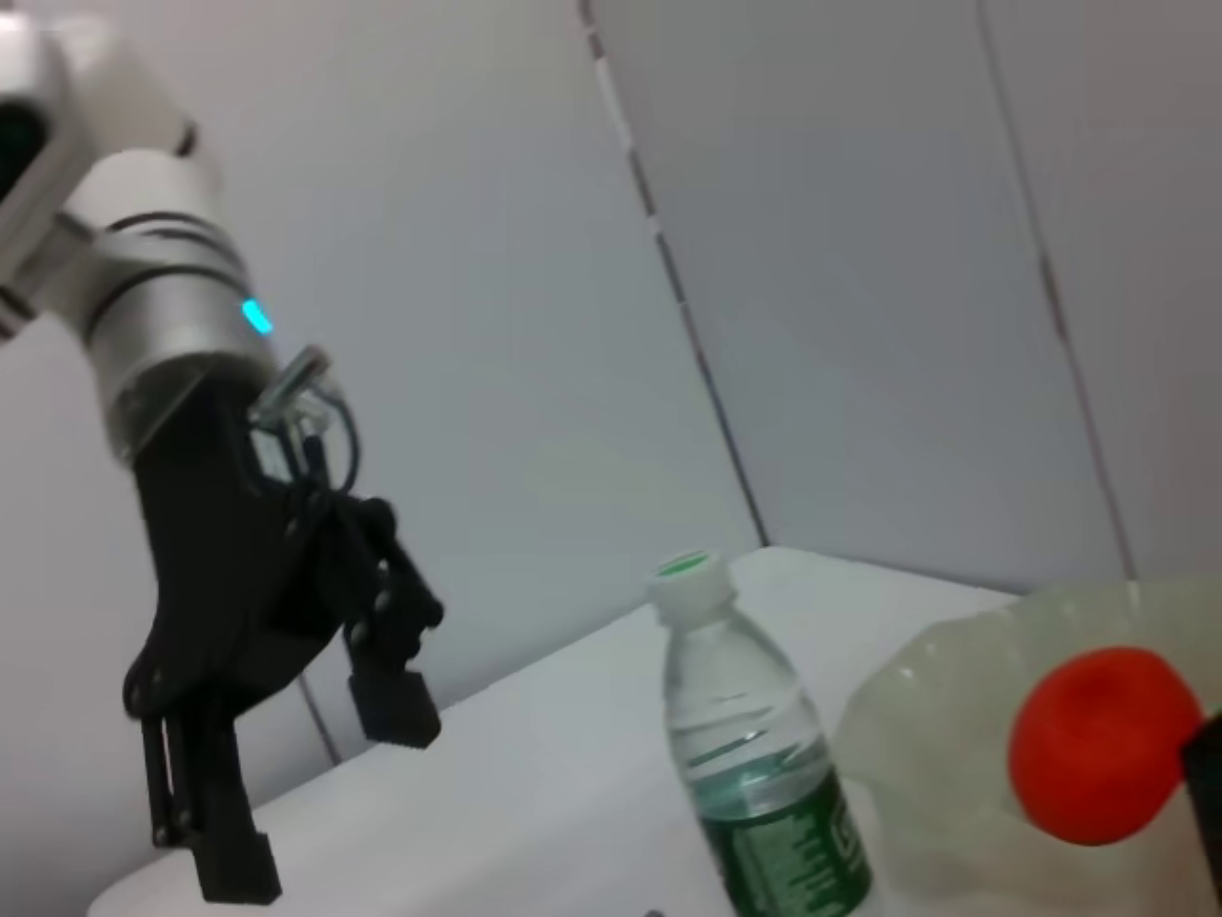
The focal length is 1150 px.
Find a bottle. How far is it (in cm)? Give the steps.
Pixel: (749, 746)
Edges: (679, 769), (816, 714)
Apparent size = sqrt((816 - 679)^2 + (769 - 714)^2) = 148 px
Physical size ≈ 5.8 cm
Distance = focal length * physical size / apparent size = 1150 * 5.8 / 148 = 45.1 cm
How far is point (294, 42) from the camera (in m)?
0.866
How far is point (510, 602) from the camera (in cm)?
95.3
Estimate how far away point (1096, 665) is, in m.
0.482
